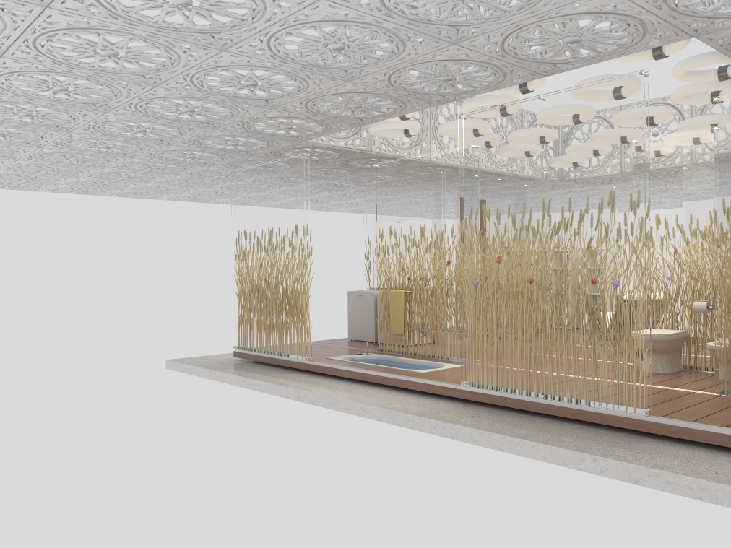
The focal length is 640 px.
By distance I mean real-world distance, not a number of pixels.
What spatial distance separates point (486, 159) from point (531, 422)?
2.37 metres

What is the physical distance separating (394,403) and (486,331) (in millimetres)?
1146

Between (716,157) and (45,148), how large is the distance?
788 cm

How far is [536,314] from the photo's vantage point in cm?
552

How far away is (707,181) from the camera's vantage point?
682cm

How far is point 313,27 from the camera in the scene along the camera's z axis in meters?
4.40

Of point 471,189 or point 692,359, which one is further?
point 692,359

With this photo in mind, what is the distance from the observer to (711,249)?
22.3 feet

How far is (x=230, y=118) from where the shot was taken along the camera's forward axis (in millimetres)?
6935

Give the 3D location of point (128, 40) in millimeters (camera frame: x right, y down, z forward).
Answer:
(-1705, -1676, 4604)

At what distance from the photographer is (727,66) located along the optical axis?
6315 millimetres

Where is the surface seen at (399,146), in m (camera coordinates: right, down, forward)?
(0.51, -1.88, 9.49)

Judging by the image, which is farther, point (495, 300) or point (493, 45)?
point (495, 300)

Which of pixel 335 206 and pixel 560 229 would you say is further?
pixel 335 206

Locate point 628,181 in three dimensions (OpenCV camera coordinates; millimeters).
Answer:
(2008, -707, 4897)

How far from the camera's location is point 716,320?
18.4 ft

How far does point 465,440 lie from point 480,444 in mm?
155

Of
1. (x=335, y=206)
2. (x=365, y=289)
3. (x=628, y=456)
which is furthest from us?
(x=335, y=206)

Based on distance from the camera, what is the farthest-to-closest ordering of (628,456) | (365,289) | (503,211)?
(365,289) > (503,211) > (628,456)

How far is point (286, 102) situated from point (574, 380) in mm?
3744

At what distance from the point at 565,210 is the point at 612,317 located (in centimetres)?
95

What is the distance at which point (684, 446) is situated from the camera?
4595 millimetres

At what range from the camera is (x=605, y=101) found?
16.5 ft
